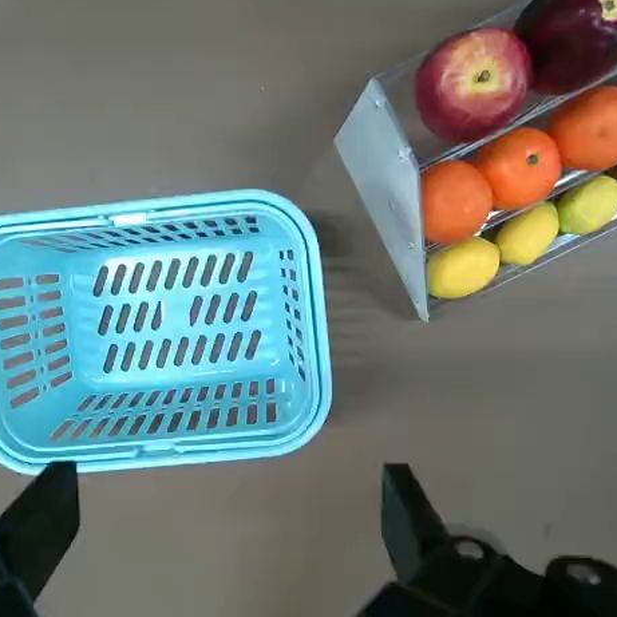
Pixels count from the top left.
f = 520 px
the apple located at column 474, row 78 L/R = right
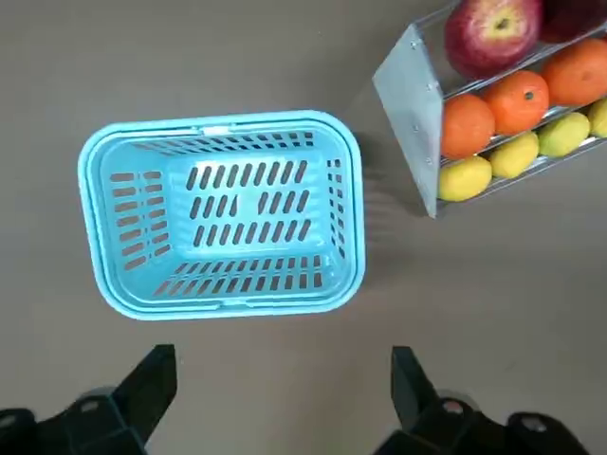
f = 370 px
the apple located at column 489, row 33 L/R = right
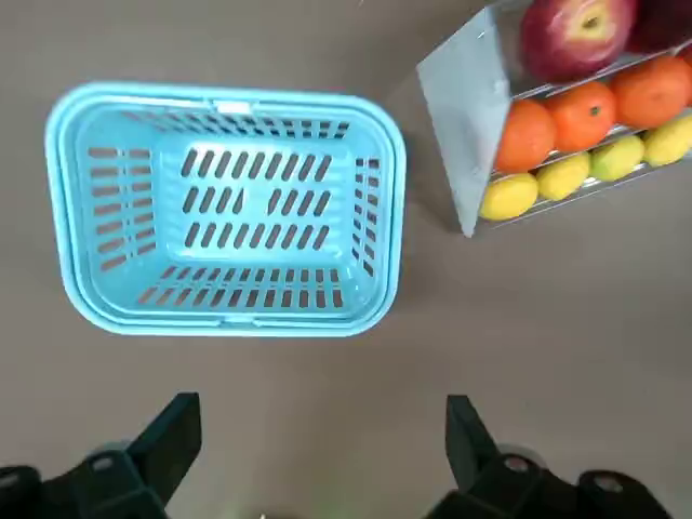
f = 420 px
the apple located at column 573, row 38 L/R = right
